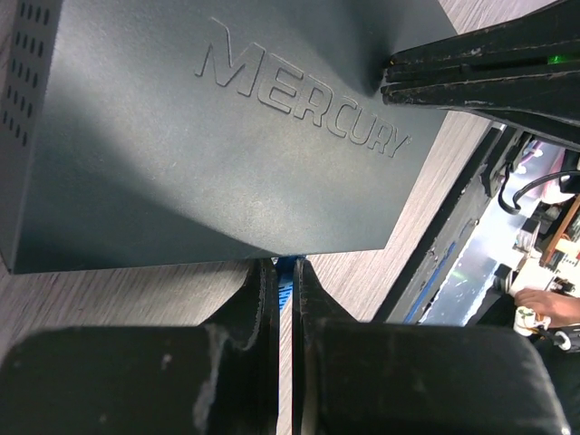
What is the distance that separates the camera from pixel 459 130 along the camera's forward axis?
0.867ft

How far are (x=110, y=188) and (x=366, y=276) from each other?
211 millimetres

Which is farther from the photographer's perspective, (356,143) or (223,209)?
(356,143)

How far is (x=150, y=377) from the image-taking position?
31 mm

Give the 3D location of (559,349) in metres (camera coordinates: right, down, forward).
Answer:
(0.630, 0.304, 0.824)

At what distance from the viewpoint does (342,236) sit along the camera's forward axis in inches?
5.81

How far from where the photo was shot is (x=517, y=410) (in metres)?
0.03

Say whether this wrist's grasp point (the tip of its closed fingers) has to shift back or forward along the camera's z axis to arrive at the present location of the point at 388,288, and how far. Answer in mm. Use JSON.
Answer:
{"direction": "forward", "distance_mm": 151}

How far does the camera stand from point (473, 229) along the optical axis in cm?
41.5

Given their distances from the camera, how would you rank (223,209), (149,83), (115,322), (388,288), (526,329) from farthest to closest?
(526,329)
(388,288)
(115,322)
(223,209)
(149,83)

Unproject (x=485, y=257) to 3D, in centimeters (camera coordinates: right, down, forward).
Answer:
(31.4, 6.2, 57.0)

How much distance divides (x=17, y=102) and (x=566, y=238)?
302.7 cm

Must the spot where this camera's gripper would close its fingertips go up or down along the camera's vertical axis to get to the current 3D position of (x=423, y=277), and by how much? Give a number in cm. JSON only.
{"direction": "down", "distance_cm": 4.1}

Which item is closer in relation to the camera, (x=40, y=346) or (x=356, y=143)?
(x=40, y=346)

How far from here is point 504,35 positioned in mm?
87

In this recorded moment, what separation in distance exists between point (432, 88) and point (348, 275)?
0.15 metres

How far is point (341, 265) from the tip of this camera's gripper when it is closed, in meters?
0.08

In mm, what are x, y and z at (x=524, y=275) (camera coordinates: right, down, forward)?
(604, 146, 911)

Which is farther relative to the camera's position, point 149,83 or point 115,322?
point 115,322

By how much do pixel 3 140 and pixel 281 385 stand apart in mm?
208

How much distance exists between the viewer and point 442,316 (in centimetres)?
52.5

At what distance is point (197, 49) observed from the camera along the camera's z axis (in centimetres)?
7.0

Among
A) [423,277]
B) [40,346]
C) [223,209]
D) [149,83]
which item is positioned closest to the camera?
[40,346]

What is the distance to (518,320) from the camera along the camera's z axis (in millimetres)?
859

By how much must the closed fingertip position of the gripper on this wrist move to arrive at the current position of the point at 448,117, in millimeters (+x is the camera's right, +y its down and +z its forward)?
(109, -87, 88)

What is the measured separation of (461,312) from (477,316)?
24.7 centimetres

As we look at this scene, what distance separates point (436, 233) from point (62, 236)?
0.32 meters
